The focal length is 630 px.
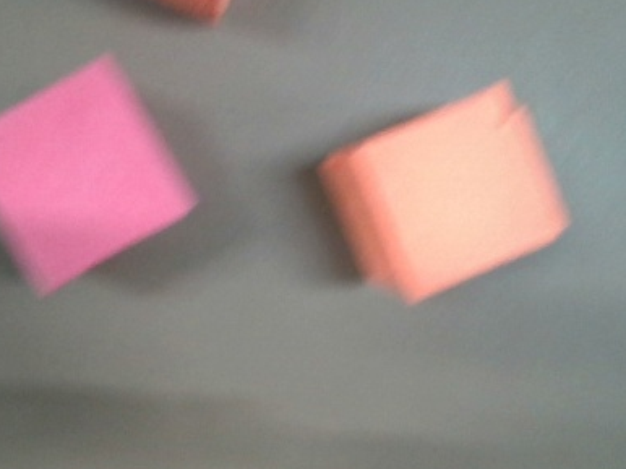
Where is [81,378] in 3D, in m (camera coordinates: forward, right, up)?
(0.269, -0.103, -0.064)

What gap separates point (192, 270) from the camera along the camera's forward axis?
0.906ft

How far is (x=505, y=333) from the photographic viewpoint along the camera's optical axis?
303 mm

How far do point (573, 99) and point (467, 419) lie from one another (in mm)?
156

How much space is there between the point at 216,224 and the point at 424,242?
0.09 metres

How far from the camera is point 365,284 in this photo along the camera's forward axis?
0.953ft

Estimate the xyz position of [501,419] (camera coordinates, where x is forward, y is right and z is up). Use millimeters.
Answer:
(305, 91, -90)

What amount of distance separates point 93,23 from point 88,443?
7.26 inches

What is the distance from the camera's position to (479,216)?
237 millimetres

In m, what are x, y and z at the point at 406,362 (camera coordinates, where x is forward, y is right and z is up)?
(0.296, 0.043, -0.060)

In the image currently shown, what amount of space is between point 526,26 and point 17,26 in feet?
0.73

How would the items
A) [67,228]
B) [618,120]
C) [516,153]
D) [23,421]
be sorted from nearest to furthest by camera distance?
[67,228] < [516,153] < [23,421] < [618,120]

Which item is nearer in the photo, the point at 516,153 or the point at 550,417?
the point at 516,153

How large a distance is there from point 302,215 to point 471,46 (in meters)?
0.11

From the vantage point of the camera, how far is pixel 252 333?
0.926 feet

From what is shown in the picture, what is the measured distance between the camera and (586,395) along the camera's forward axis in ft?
1.02

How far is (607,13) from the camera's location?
0.995 ft

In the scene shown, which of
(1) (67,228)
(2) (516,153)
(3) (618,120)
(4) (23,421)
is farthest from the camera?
(3) (618,120)

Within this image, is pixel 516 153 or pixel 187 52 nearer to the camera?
pixel 516 153

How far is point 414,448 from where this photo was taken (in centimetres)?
29.8

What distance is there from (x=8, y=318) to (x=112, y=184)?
9.7 centimetres

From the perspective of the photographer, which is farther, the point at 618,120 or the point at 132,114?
the point at 618,120

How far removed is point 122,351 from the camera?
27.1 centimetres
